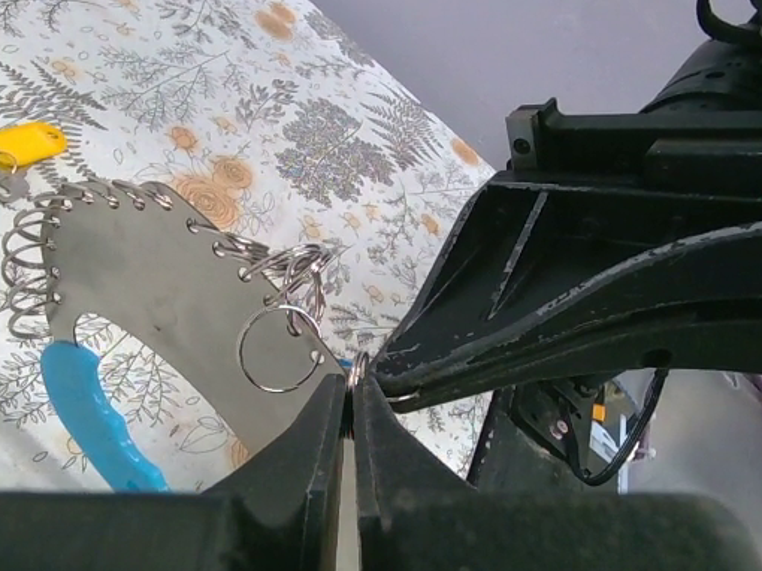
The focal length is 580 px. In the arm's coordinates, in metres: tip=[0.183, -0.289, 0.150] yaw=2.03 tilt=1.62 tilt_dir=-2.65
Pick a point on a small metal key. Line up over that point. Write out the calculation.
Small metal key: at (3, 184)
Going straight down, the gripper lands at: (161, 557)
Offset right in the picture ≈ -0.121 m
Offset up in the picture ≈ 0.157 m
Picture right, in the arm's axes = (cos(yaw), sin(yaw)) = (cos(2.03), sin(2.03)) = (-0.443, 0.896)
Picture up, in the arm's axes = (-sin(yaw), cos(yaw)) = (-0.896, -0.443)
Move = offset right × picture right + offset up × picture up = -0.121 × (-0.443, 0.896) + 0.157 × (-0.896, -0.443) = (-0.087, -0.178) m
Goal = tip + move = (0.183, -0.289) + (-0.087, -0.178) = (0.096, -0.467) m
Distance to move = √((-0.087)² + (-0.178)²) = 0.198 m
Lined up already (within 0.02 m)? 0.198 ≥ 0.02, so no
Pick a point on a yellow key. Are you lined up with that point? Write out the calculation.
Yellow key: at (14, 147)
Going straight down, the gripper lands at: (161, 557)
Offset right in the picture ≈ -0.126 m
Offset up in the picture ≈ 0.177 m
Picture right, in the arm's axes = (cos(yaw), sin(yaw)) = (cos(2.03), sin(2.03)) = (-0.443, 0.896)
Picture up, in the arm's axes = (-sin(yaw), cos(yaw)) = (-0.896, -0.443)
Move = offset right × picture right + offset up × picture up = -0.126 × (-0.443, 0.896) + 0.177 × (-0.896, -0.443) = (-0.103, -0.191) m
Goal = tip + move = (0.183, -0.289) + (-0.103, -0.191) = (0.080, -0.480) m
Distance to move = √((-0.103)² + (-0.191)²) = 0.217 m
Lined up (within 0.02 m)? 0.217 ≥ 0.02, so no
